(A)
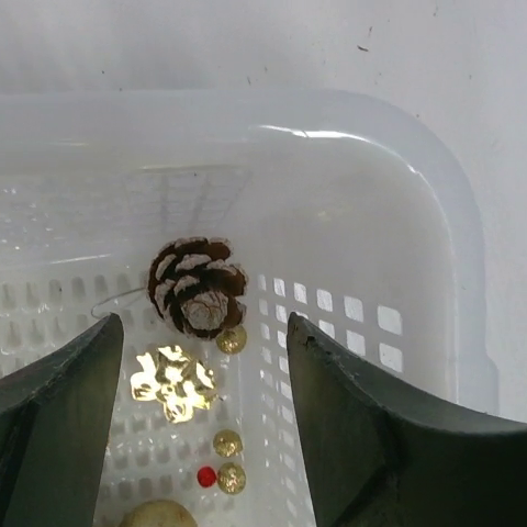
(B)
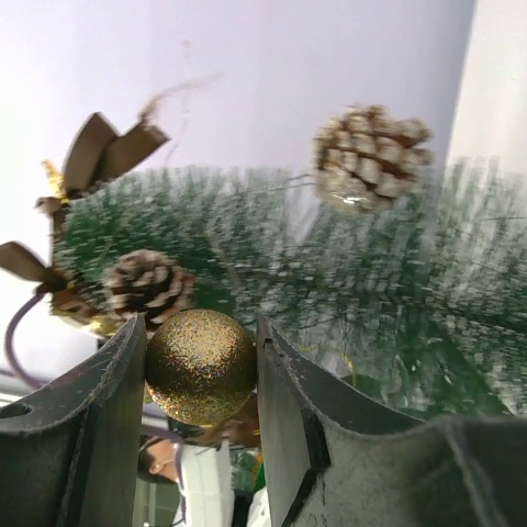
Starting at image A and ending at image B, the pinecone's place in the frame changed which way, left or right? right
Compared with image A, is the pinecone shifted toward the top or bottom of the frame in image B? top
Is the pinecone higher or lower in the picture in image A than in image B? lower
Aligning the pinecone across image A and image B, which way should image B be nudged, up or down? down
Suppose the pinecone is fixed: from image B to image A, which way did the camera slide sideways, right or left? right
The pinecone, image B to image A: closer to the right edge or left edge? left edge
